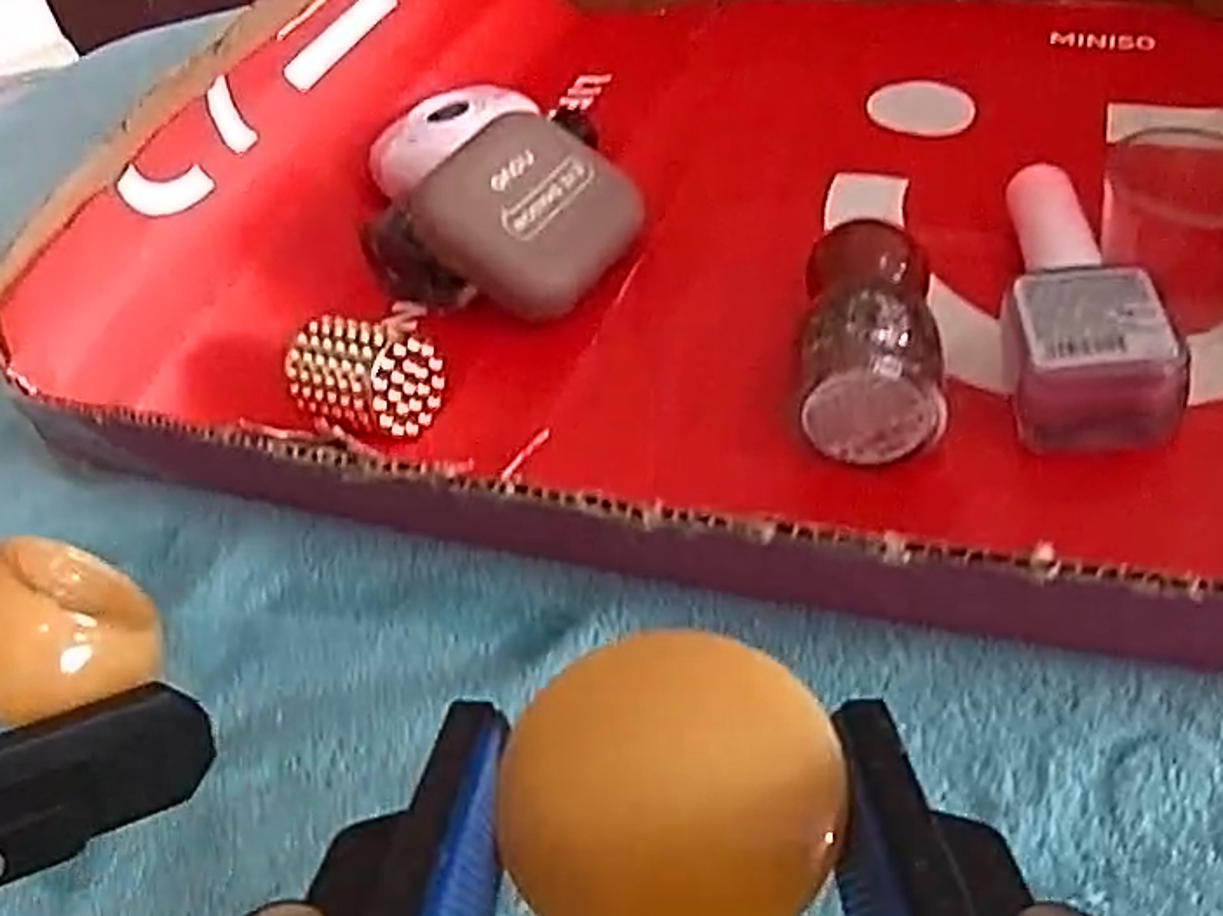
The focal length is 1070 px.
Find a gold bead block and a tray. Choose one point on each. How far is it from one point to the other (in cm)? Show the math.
Gold bead block: pixel (370, 378), depth: about 23.0 cm
Tray: pixel (1011, 613), depth: about 16.1 cm
Difference across the image: about 12.7 cm
Depth difference = 23.0 - 16.1 = 6.9 cm
Straight-line distance = sqrt(difference across the image^2 + depth difference^2) = sqrt(12.7^2 + 6.9^2) = 14.5 cm
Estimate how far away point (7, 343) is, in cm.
24.1
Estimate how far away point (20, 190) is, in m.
0.46
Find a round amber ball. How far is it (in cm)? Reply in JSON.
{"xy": [675, 814], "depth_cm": 10.2}
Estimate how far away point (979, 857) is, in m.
0.09
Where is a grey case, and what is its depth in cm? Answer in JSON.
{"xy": [532, 222], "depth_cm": 25.4}
